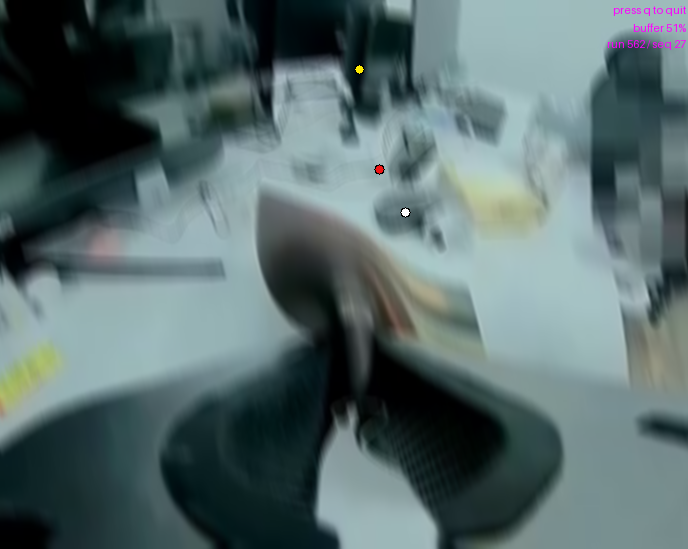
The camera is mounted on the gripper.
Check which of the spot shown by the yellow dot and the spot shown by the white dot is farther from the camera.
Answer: The spot shown by the yellow dot
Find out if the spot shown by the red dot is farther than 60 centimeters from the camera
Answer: No
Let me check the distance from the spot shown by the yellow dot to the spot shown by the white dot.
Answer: 49.2 centimeters
